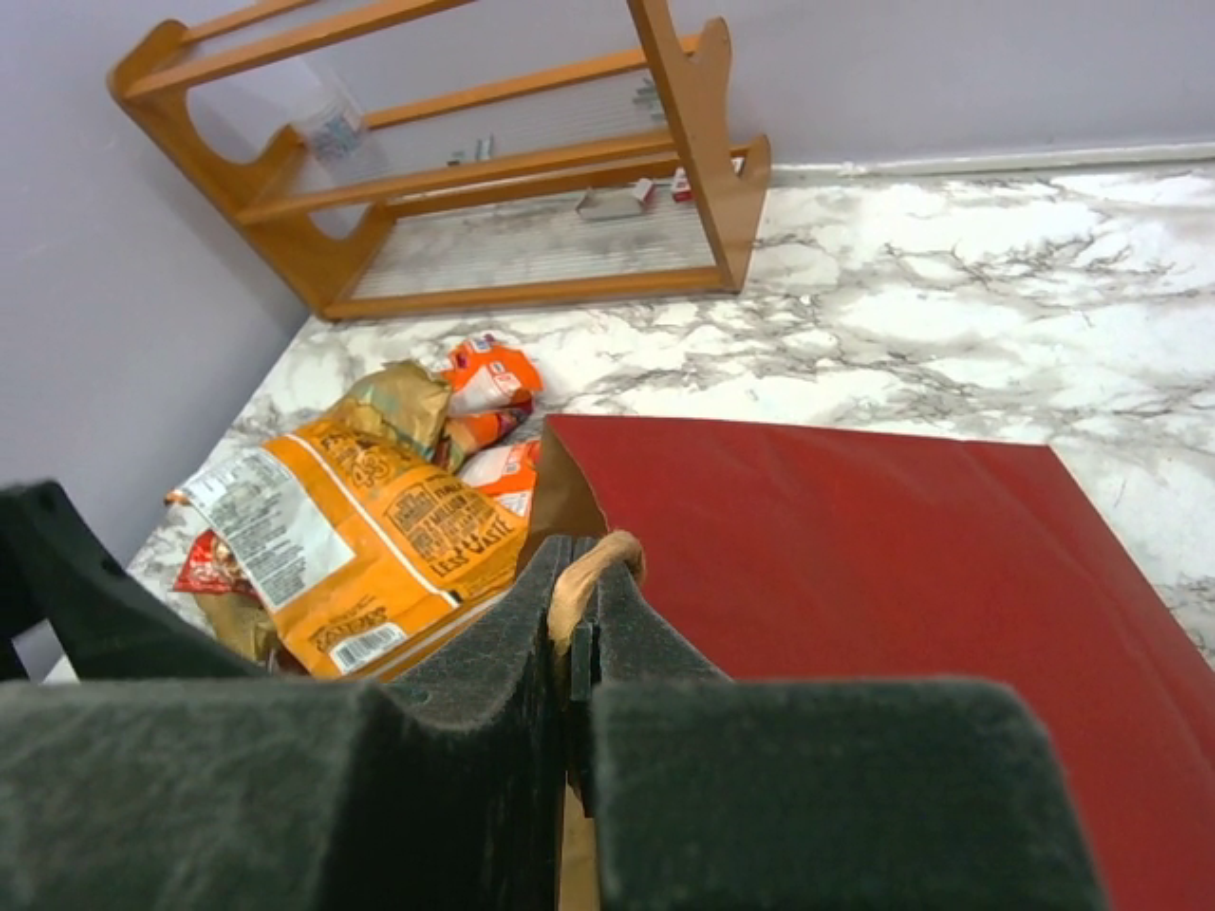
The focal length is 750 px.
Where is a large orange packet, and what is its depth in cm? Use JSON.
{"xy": [371, 532], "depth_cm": 51.2}
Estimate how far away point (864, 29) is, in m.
0.601
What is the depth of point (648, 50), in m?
0.479
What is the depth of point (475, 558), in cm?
49.8
